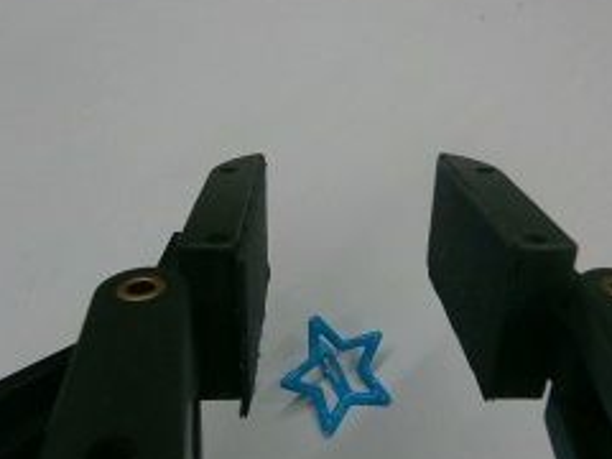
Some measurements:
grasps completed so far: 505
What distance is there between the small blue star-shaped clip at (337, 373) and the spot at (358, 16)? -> 0.158 meters.
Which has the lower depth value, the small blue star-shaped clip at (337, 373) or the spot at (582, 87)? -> The small blue star-shaped clip at (337, 373).
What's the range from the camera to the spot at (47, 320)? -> 0.173 meters.
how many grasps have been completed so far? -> 505 grasps
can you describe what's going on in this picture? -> a dark gripper with its two jaws open is held over a plain, pale surface. a blue star-shaped clip with an open middle lies near the bottom, between the jaws. the rest of the surface looks mostly empty.
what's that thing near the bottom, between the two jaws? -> a blue star-shaped clip
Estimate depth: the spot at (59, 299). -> 0.176 meters.
